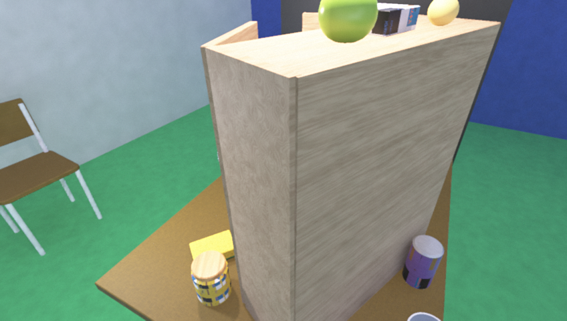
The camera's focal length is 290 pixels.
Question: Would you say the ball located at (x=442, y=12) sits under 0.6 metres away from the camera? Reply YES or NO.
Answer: YES.

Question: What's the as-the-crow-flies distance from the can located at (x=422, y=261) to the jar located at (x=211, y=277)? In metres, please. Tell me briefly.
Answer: Close to 0.46 metres.

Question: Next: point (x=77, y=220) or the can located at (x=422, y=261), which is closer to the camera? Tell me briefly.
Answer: The can located at (x=422, y=261), by the look of it.

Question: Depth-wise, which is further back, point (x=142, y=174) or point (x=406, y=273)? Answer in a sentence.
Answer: That would be point (x=142, y=174).

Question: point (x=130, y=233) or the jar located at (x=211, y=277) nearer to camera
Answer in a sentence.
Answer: I'd say the jar located at (x=211, y=277).

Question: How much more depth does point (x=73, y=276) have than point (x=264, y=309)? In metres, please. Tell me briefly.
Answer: 1.17 metres farther.

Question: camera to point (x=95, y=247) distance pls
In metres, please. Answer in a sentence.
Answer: That's 1.91 metres.

